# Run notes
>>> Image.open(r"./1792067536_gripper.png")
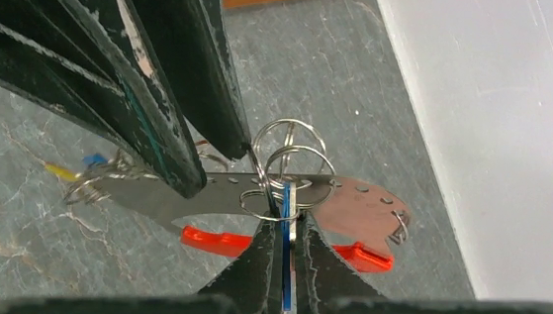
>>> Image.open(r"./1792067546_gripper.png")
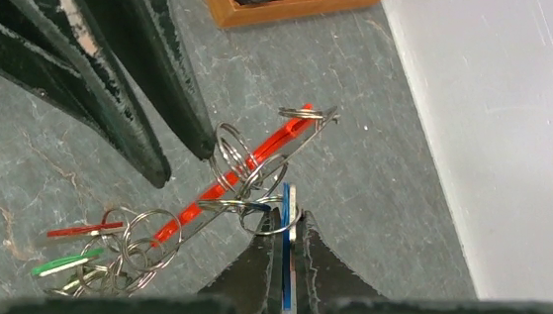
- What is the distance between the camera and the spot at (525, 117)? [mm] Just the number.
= 665
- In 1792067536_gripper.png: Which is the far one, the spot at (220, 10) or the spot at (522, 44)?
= spot at (522, 44)
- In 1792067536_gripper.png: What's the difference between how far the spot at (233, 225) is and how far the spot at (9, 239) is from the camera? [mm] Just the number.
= 127
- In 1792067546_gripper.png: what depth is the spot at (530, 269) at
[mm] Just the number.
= 702
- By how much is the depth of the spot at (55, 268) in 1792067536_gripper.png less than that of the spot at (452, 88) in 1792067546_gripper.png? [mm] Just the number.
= 350
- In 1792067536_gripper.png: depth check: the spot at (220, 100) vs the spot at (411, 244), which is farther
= spot at (411, 244)
